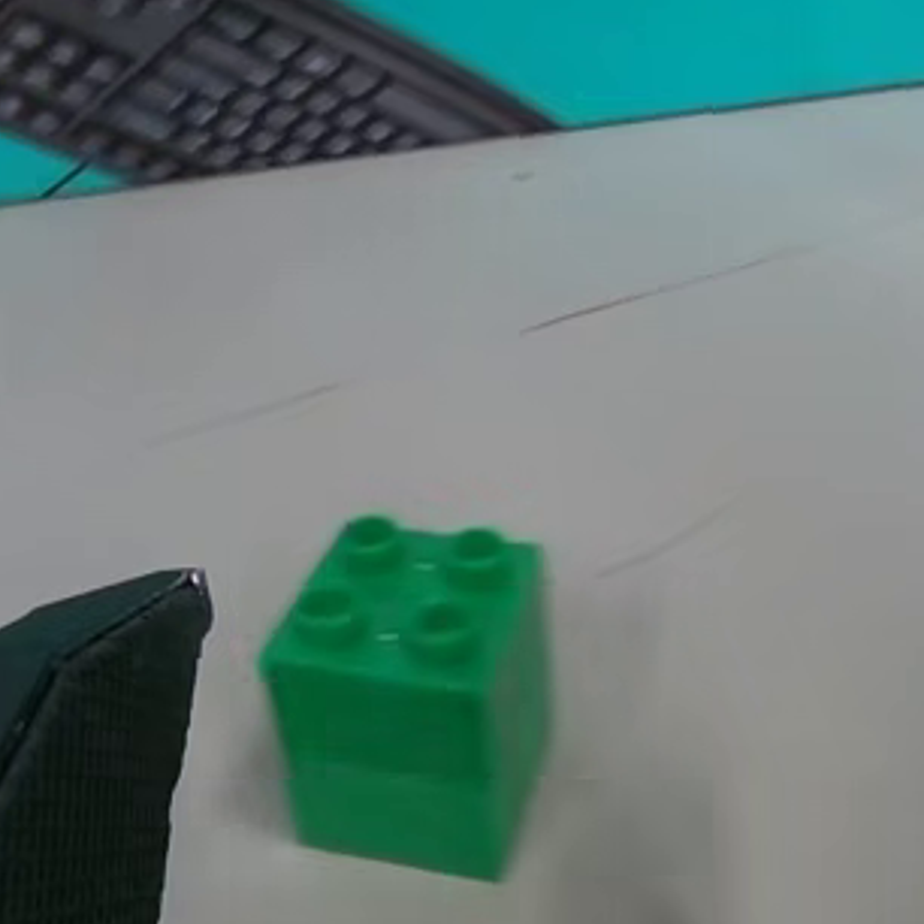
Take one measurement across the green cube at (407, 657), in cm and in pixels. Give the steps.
Physical span ≈ 4.7 cm
Edge pixels: (385, 860), (422, 533)
Span in pixels = √((422 − 385)² + (860 − 533)²) = 329 px
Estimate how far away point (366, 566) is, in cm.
16.8
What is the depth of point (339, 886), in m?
0.17
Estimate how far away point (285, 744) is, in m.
0.16
